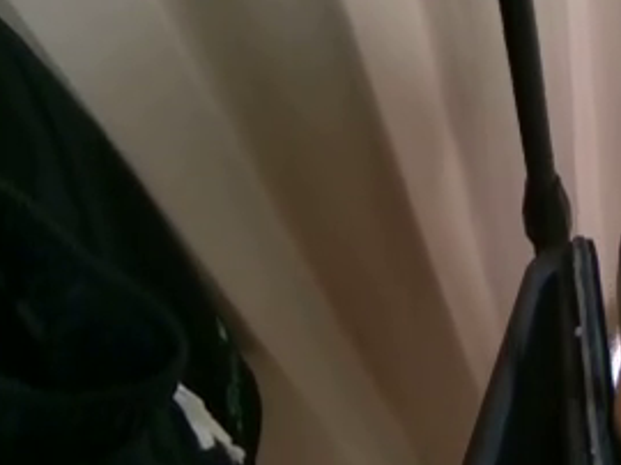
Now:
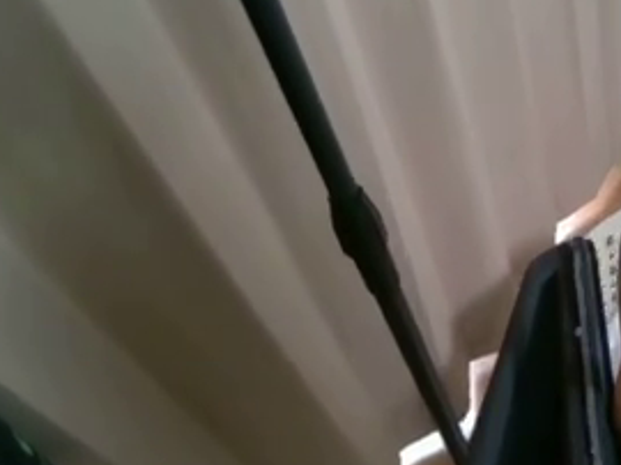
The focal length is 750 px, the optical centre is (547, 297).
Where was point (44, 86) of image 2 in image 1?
[308, 24]
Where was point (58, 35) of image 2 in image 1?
out of view
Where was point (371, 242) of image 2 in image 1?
[560, 238]
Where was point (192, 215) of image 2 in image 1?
[401, 163]
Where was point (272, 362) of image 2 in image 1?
[436, 312]
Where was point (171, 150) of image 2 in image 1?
[399, 101]
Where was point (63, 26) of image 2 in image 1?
out of view
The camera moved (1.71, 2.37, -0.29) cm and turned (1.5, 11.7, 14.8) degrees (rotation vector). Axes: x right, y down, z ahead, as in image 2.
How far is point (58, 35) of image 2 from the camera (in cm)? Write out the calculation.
Same point in image 1: out of view, so can't triangulate
Depth by eye ~ 53.7 cm
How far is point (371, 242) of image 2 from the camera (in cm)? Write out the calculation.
Same point in image 1: (560, 238)
Lens distortion: small
With the camera's turn undone = (560, 238) rotated by (-1.5, -11.7, -14.8) degrees = (394, 275)
Disparity in y = 275 - 242 = 33 px
Pixels from centre = 275 - 297 = -22 px
Depth = (focal length * move down - pixels from centre * move ahead) / disparity = (750 * 2.37 - (-22) * (-0.29)) / 33 = (1777.5 - 6.38) / 33 = 1771.12 / 33 = 53.7 cm
